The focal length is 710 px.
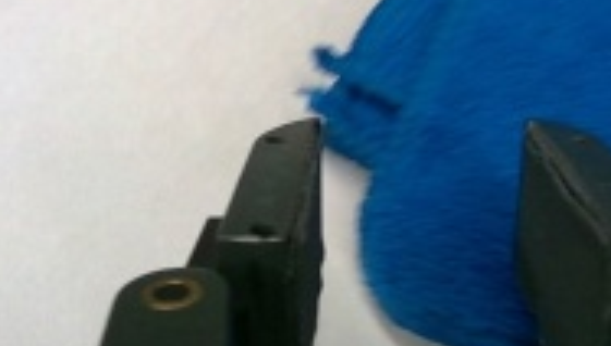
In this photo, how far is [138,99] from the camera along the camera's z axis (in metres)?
0.172

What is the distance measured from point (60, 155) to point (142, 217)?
29mm

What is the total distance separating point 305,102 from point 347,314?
4.9cm

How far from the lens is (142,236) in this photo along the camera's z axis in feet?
0.507

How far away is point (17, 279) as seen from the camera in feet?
0.517

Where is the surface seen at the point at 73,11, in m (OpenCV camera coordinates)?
(-0.061, -0.043, 0.190)

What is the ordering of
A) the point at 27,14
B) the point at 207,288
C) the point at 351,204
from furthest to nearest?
1. the point at 27,14
2. the point at 351,204
3. the point at 207,288

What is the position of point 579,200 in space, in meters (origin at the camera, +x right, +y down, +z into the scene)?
(0.030, 0.003, 0.076)

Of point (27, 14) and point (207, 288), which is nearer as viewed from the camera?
point (207, 288)

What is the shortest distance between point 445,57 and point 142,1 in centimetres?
8.7

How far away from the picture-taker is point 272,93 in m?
0.163

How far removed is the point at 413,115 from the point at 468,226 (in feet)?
0.112

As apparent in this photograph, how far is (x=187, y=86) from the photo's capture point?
0.170 meters

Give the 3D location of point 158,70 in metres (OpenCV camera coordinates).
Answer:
(-0.035, -0.025, 0.174)

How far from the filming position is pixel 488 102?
5.19 inches

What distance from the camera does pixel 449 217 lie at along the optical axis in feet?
0.368

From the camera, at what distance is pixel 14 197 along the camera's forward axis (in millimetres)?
168

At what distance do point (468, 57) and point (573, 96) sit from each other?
0.88 inches

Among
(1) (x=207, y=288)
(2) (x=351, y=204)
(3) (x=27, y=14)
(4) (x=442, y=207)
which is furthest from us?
(3) (x=27, y=14)

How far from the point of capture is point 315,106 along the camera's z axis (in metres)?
0.155

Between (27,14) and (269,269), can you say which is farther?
(27,14)

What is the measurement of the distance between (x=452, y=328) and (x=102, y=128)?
0.312 feet

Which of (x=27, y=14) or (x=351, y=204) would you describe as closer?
(x=351, y=204)
